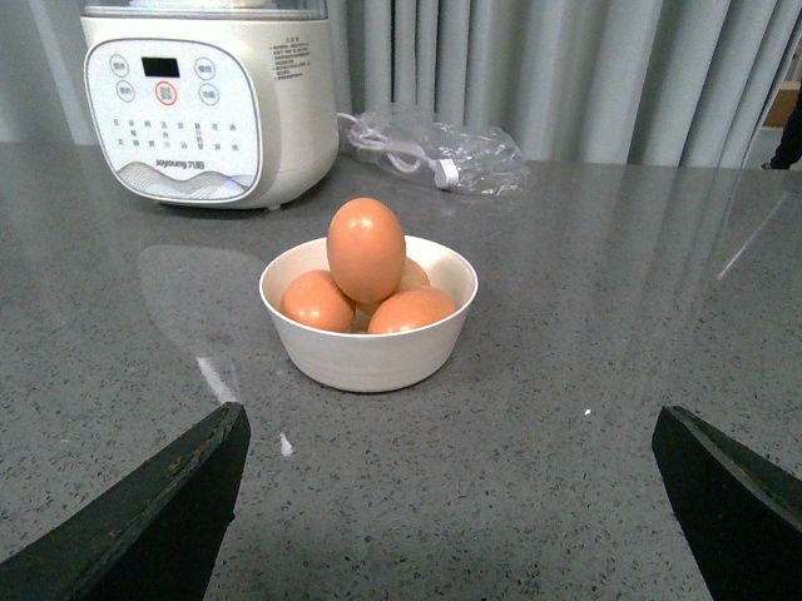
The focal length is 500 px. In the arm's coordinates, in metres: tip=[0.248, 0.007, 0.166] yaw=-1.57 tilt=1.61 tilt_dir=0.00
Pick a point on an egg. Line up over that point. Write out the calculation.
Egg: pixel (366, 248)
Spot straight below the gripper: below the image
Gap right in the image ≈ -0.027 m
Gap up in the image ≈ 0.159 m
Image right, in the arm's axes = (cos(yaw), sin(yaw)) = (cos(-1.57), sin(-1.57)) = (0.001, -1.000)
Image up, in the arm's axes = (-sin(yaw), cos(yaw)) = (1.000, 0.001)
Move = gap right × image right + gap up × image up = -0.027 × (0.001, -1.000) + 0.159 × (1.000, 0.001) = (0.159, 0.027) m
Goal = tip + move = (0.248, 0.007) + (0.159, 0.027) = (0.407, 0.034) m
Length of the move = √(0.159² + 0.027²) = 0.161 m
Lined up to begin with (within 0.02 m)? 0.161 ≥ 0.02, so no
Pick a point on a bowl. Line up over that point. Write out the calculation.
Bowl: pixel (365, 357)
Spot straight below the gripper: below the image
Gap right in the image ≈ -0.027 m
Gap up in the image ≈ 0.122 m
Image right, in the arm's axes = (cos(yaw), sin(yaw)) = (cos(-1.57), sin(-1.57)) = (0.001, -1.000)
Image up, in the arm's axes = (-sin(yaw), cos(yaw)) = (1.000, 0.001)
Move = gap right × image right + gap up × image up = -0.027 × (0.001, -1.000) + 0.122 × (1.000, 0.001) = (0.122, 0.027) m
Goal = tip + move = (0.248, 0.007) + (0.122, 0.027) = (0.370, 0.034) m
Length of the move = √(0.122² + 0.027²) = 0.125 m
Lined up to begin with (within 0.02 m)? 0.125 ≥ 0.02, so no
